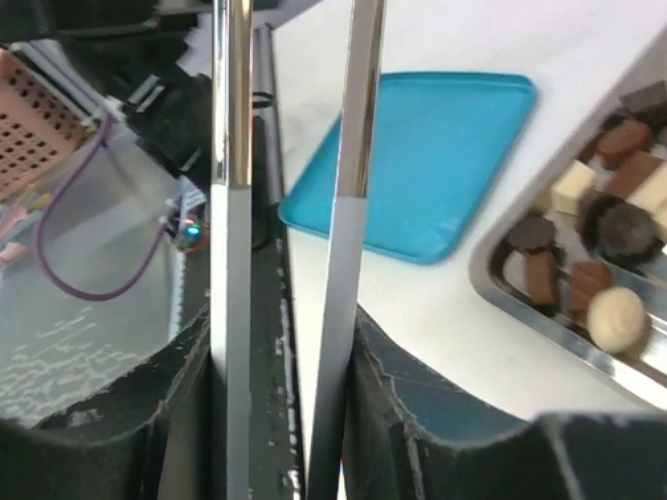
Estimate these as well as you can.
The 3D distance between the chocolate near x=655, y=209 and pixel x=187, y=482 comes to 35 cm.
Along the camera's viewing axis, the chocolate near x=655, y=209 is 35 cm out.
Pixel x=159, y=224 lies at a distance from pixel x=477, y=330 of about 39 cm.
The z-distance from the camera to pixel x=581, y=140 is 42 cm.
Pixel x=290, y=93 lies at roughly 66 cm from the camera.
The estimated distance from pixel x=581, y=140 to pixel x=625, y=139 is 3 cm.
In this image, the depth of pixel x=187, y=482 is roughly 8 cm.
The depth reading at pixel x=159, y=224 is 64 cm.
